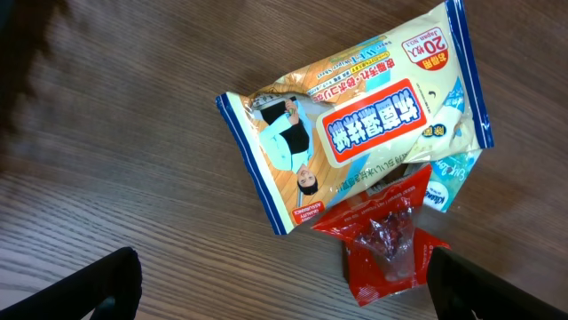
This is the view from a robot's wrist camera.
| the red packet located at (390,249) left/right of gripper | Right. |
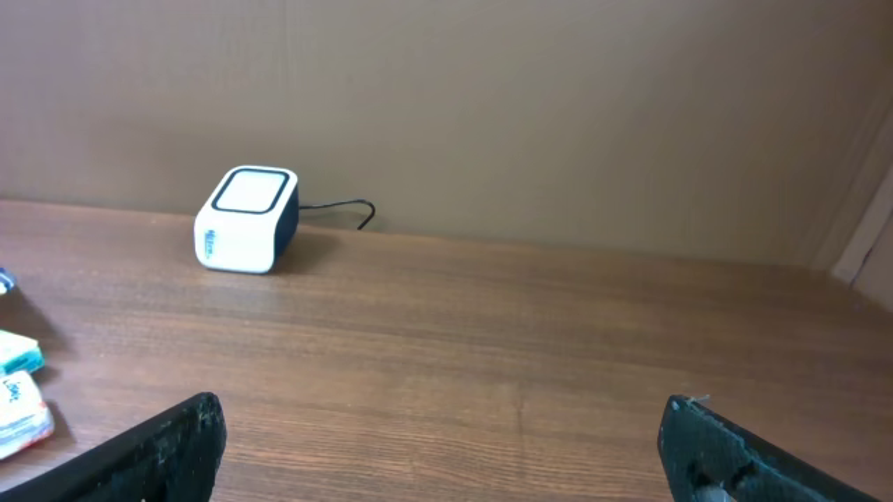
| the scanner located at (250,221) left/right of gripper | Left. |
